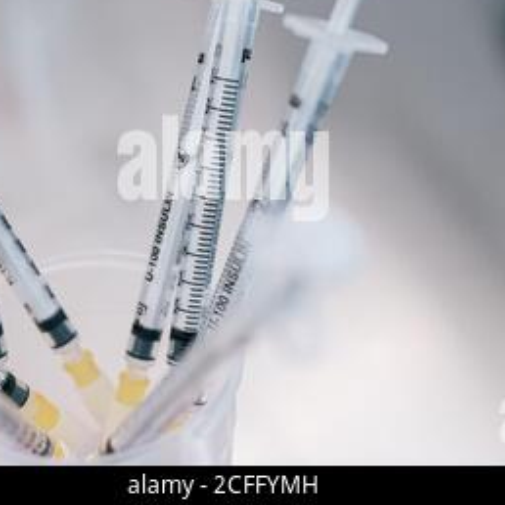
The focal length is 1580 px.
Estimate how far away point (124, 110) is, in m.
0.46
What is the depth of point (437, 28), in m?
0.46
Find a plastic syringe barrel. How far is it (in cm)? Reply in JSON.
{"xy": [222, 120], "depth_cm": 33.2}
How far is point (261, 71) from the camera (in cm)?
46.3
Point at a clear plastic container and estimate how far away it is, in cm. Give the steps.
Location: (106, 337)
Endpoints: (2, 294), (229, 462)
Size in the image = √((229 - 2)² + (462 - 294)²) = 282 px
Actual size ≈ 6.7 cm
Depth = focal length · actual size / size in the image = 1580 · 6.7 / 282 = 37.5 cm
